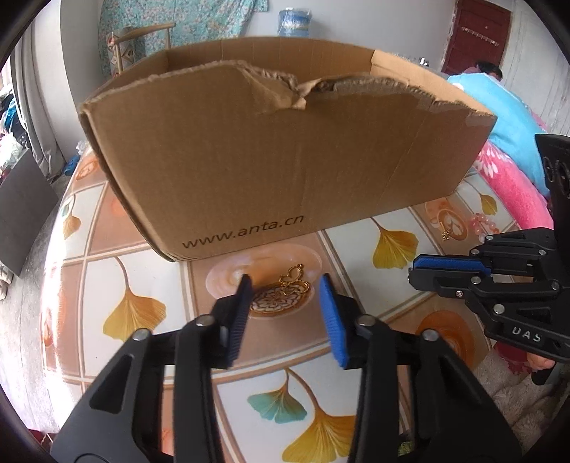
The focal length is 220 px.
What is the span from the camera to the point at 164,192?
0.276ft

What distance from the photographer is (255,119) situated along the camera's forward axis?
72 mm

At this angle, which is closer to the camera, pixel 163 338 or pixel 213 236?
pixel 163 338

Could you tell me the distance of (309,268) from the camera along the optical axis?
0.139 meters

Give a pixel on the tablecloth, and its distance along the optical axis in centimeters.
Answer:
[143,314], 10.9 centimeters

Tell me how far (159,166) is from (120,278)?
103mm

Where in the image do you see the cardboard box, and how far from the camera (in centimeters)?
(278, 159), 9.2 centimeters

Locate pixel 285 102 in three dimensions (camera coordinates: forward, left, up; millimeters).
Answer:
(69, 0, 44)

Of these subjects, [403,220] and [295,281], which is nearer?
[295,281]

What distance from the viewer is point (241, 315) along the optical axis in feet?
0.290

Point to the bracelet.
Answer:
[482,220]

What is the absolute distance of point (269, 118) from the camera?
0.242 ft

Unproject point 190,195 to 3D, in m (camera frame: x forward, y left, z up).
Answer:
(0.091, 0.044, 0.014)

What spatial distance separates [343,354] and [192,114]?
0.098 m

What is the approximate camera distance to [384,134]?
97mm

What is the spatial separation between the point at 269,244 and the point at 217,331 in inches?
3.20

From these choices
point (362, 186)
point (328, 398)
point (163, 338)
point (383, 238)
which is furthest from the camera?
point (383, 238)

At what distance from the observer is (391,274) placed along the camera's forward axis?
13.9 cm

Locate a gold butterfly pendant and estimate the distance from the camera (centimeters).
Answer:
(294,279), 13.4 centimeters

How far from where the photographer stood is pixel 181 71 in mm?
50

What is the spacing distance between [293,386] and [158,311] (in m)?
0.092
